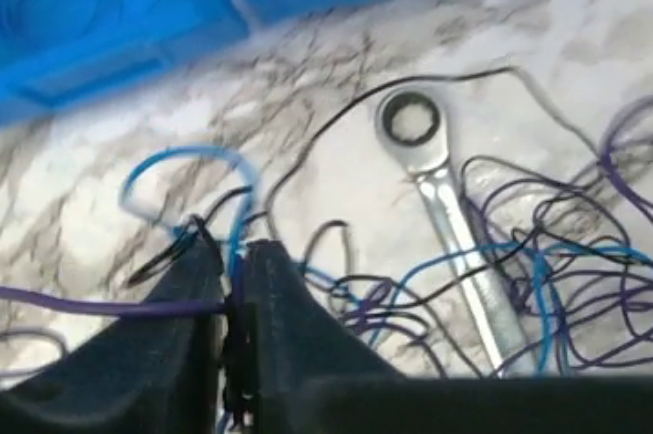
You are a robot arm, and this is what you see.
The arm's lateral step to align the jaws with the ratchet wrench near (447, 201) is 8.6 cm right.
